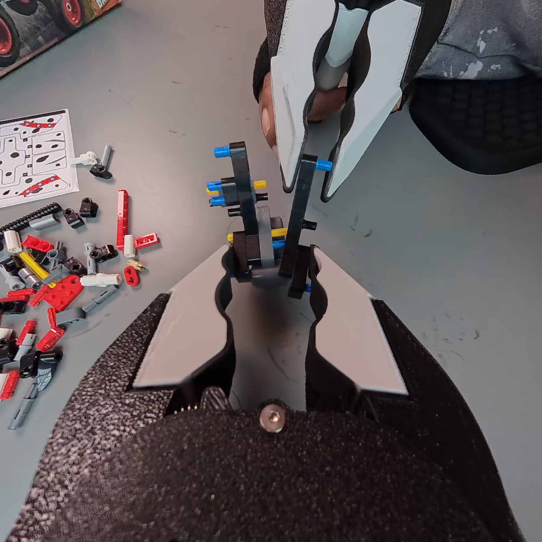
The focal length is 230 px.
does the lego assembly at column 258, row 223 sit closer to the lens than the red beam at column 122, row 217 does Yes
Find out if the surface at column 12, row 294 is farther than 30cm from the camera No
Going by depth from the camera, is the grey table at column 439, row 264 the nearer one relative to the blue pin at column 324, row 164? No
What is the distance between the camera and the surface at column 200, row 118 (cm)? Somewhere near 22.9cm.
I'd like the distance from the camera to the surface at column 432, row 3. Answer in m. The surface at column 432, row 3 sits about 0.114m away.
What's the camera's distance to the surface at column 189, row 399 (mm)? It's about 65mm away.
